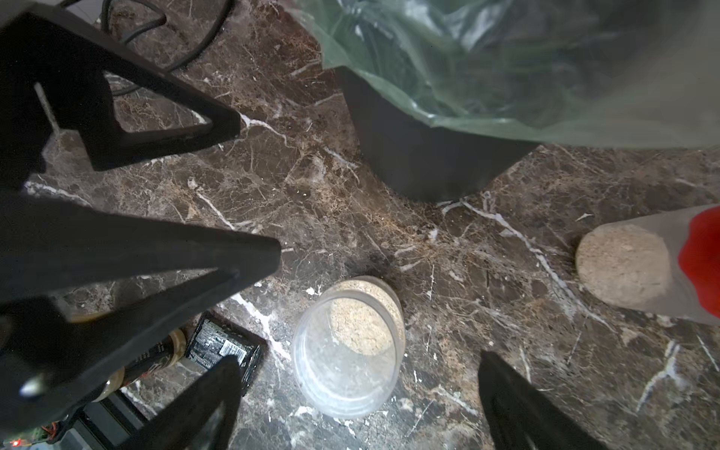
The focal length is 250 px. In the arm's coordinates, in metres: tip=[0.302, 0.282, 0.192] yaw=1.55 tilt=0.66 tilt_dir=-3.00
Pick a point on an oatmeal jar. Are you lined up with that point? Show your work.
Oatmeal jar: at (348, 341)
Going straight down, the gripper lands at: (371, 334)
Gap right in the image ≈ -0.014 m
Gap up in the image ≈ -0.004 m
Image right, in the arm's axes = (cos(yaw), sin(yaw)) = (cos(1.55), sin(1.55)) = (0.021, 1.000)
Image up, in the arm's axes = (-sin(yaw), cos(yaw)) = (-1.000, 0.021)
Move = gap right × image right + gap up × image up = -0.014 × (0.021, 1.000) + (-0.004) × (-1.000, 0.021) = (0.004, -0.014) m
Target = tip + move = (0.302, 0.282) + (0.004, -0.014) = (0.306, 0.268) m
Length of the move = √(0.004² + (-0.014)²) = 0.015 m
Lined up (within 0.02 m)? 0.015 < 0.02, so yes
